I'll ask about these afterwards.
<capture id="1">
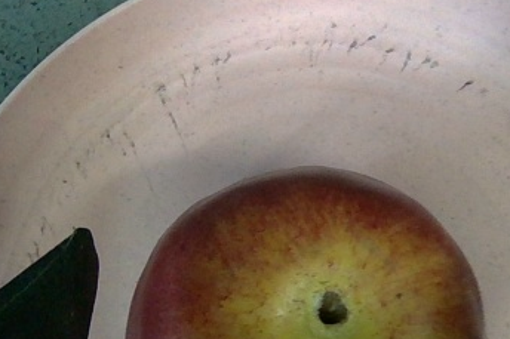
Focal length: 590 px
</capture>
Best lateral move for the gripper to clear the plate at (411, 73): left.
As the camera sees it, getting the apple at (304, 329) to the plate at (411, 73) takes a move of 0.041 metres right, 0.054 metres up and 0.099 metres forward.
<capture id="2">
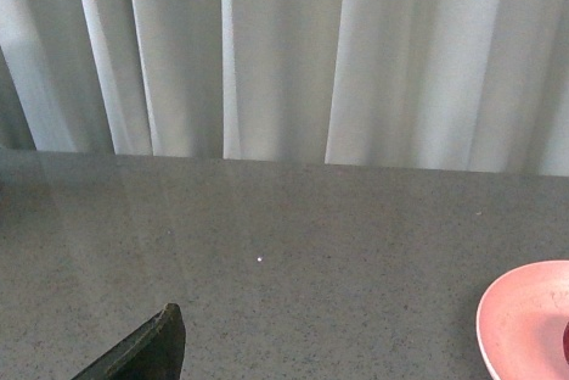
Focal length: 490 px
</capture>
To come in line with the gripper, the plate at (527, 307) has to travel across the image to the left.
